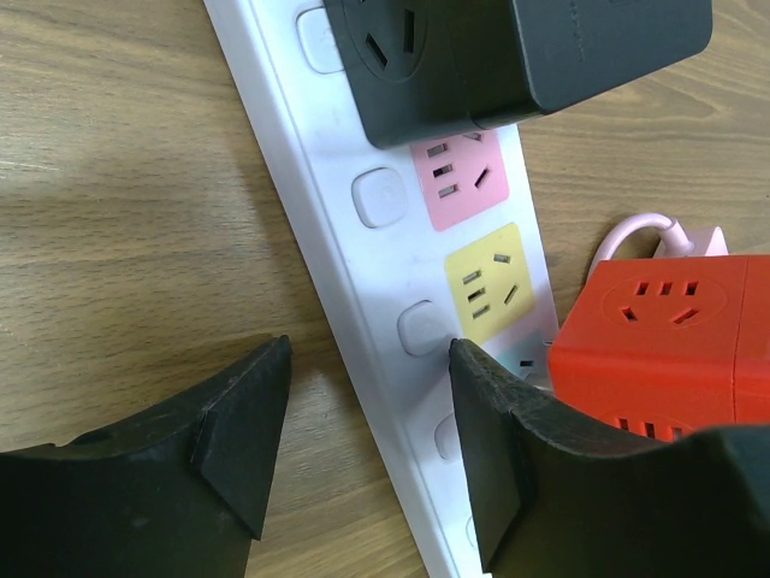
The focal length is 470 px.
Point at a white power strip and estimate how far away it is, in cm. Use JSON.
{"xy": [380, 261], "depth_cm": 13.4}
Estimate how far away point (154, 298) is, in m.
0.132
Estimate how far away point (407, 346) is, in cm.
14.2
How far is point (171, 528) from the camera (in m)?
0.069
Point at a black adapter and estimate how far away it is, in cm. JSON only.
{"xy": [437, 69], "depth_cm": 9.2}
